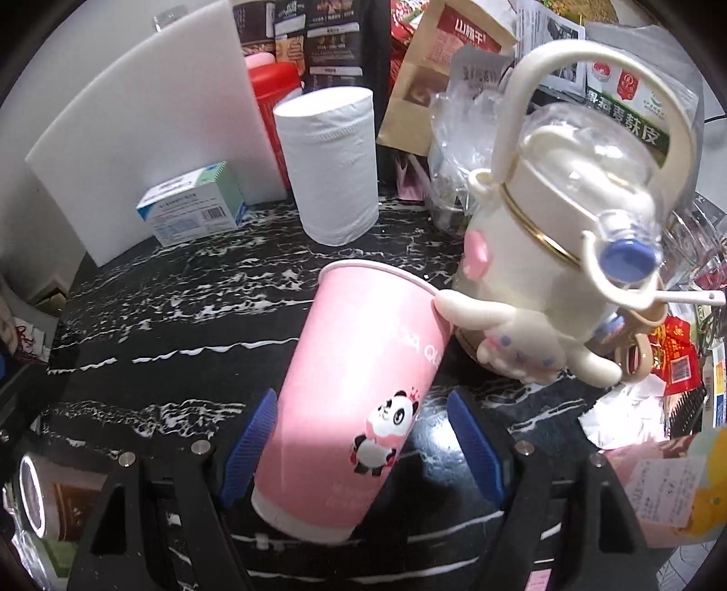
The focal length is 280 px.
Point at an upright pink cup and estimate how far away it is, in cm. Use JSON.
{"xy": [363, 390], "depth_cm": 11.9}
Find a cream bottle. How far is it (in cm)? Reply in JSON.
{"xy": [545, 254], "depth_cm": 9.3}
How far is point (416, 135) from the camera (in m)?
0.23
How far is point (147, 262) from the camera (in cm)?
29.2
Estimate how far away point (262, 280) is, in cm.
25.3
